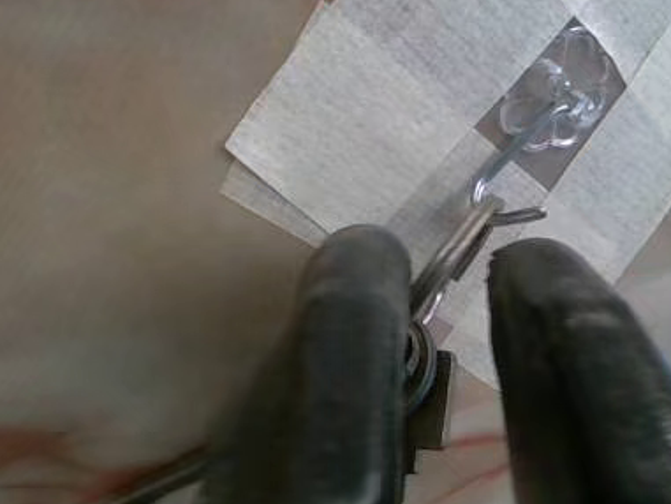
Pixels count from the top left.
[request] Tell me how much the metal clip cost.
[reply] Can't tell from the photo
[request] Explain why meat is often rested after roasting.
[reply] Resting helps the meat hold on to more of its juices when it is sliced.
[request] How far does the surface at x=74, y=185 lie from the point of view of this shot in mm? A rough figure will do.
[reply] 96 millimetres
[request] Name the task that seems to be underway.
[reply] Hanging or unhooking a metal clip
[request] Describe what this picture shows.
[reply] Two dark gripper fingers are around a metal clip and ring near a clear hook, which is surrounded by strips of pale tape on a plain surface.
